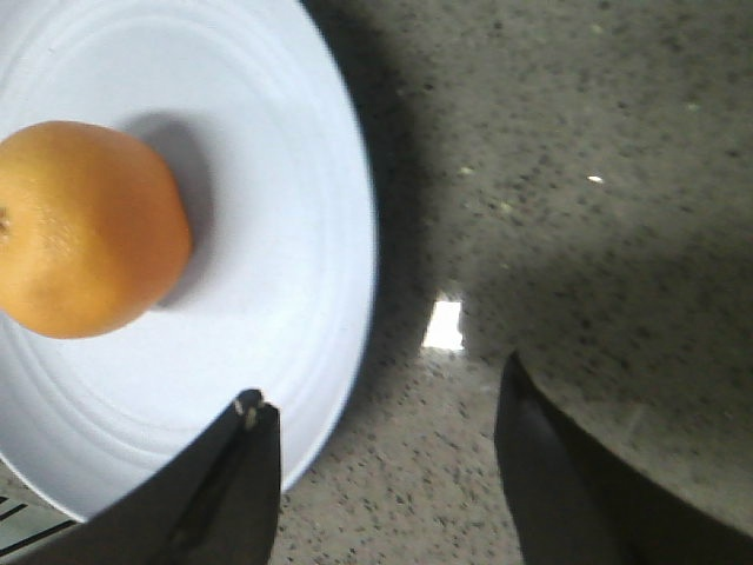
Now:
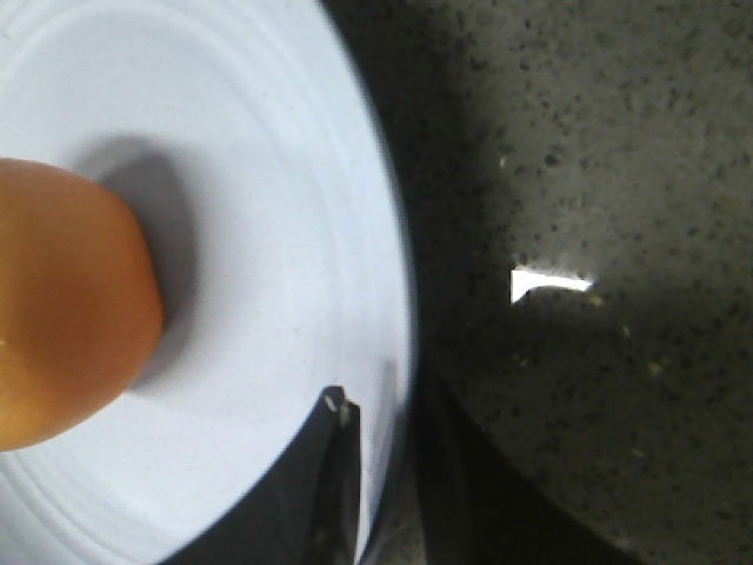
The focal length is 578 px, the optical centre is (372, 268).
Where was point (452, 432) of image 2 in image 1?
on the gripper
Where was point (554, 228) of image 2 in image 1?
[443, 131]
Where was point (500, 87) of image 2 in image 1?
[401, 46]
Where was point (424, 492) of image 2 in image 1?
on the gripper
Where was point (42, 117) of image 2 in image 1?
[74, 105]
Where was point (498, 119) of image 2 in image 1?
[402, 66]
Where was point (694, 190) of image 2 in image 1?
[520, 93]
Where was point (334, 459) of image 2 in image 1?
on the gripper
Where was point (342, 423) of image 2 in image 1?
on the gripper
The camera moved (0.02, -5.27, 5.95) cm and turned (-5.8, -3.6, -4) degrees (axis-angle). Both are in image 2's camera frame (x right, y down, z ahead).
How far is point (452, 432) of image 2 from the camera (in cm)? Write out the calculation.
In image 1: it moves with the camera, so can't triangulate
Depth ~ 9.0 cm
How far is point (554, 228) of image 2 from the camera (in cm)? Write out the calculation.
In image 1: (443, 131)
Lens distortion: small
Corrected for the turn = (443, 131) rotated by (5.8, 3.6, 4) degrees = (495, 73)
Disparity in y = 73 - 228 = -155 px
Pixels from centre = 73 - 268 = -195 px
Depth = (focal length * move down - pixels from centre * move ahead) / disparity = (578 * (-5.27) - (-195) * 5.95) / (-155) = (-3046.06 - (-1160.25)) / (-155) = -1885.81 / (-155) = 12.2 cm
